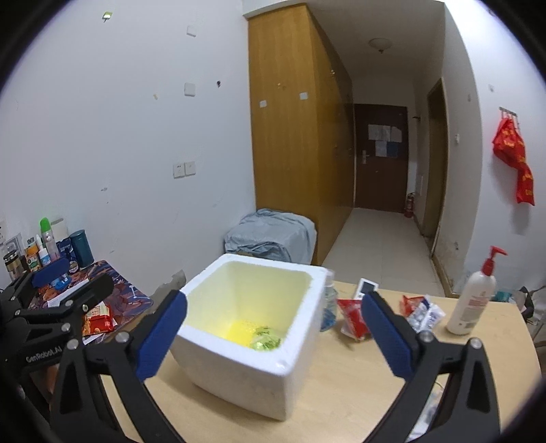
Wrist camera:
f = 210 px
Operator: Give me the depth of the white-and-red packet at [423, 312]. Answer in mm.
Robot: Around 333 millimetres.
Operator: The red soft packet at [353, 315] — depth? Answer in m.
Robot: Around 0.330 metres.
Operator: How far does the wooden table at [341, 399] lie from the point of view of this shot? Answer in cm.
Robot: Around 22.6 centimetres.
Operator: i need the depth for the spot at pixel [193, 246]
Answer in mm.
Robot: Around 1308 millimetres.
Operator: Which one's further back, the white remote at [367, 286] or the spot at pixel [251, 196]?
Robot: The spot at pixel [251, 196].
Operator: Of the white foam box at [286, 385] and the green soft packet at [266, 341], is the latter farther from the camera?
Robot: Yes.
